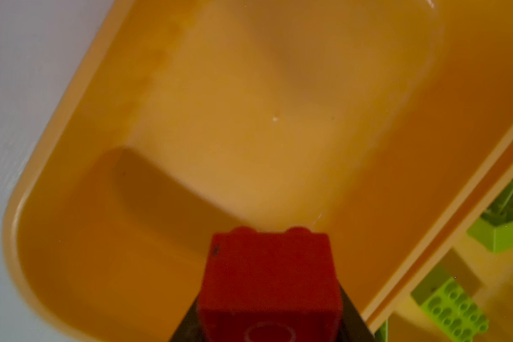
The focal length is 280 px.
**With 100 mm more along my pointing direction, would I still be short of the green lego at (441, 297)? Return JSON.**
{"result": false}

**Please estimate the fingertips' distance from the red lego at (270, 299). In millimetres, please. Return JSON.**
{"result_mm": 36}

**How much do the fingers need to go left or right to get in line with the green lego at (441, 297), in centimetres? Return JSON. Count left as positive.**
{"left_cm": -12.5}

